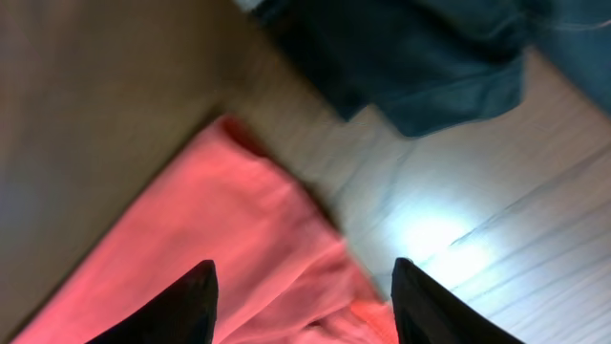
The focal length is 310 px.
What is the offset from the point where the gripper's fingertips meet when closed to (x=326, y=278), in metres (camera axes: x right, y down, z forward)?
(0.013, 0.025, 0.078)

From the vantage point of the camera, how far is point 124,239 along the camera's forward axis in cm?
18.1

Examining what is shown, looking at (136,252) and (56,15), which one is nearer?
(56,15)

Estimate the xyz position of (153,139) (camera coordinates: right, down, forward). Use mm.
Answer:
(-77, -16, 160)

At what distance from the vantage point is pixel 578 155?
139mm

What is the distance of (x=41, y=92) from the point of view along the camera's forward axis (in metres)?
0.158

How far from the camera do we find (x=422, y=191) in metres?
0.153

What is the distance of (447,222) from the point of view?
0.512ft

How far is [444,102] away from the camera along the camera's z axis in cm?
12.8

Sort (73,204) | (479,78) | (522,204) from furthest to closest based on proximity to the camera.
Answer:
(73,204), (522,204), (479,78)

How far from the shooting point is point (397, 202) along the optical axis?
15.6 centimetres

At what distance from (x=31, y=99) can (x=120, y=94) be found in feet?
0.168

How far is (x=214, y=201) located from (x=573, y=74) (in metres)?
0.174

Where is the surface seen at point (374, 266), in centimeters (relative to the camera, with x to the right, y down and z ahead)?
(3.9, 5.2, 16.9)

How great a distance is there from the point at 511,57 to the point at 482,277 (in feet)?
0.364

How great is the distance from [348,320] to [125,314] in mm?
144

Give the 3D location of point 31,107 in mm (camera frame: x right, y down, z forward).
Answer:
(-143, -33, 161)

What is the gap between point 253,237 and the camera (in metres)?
0.170

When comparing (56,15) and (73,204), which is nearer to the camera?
(56,15)

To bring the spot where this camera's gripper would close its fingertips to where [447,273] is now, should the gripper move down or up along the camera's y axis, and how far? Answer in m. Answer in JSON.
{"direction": "down", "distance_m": 0.021}

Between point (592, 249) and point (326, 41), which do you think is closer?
point (326, 41)

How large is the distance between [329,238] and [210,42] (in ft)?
0.370

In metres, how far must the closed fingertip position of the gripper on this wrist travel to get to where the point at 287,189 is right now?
0.069

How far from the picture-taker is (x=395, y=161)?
0.149m

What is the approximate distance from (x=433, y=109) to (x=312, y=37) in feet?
0.195

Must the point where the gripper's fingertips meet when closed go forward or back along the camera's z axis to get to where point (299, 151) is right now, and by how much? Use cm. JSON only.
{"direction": "forward", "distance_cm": 5.8}

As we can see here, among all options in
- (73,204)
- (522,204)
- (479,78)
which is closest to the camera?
(479,78)
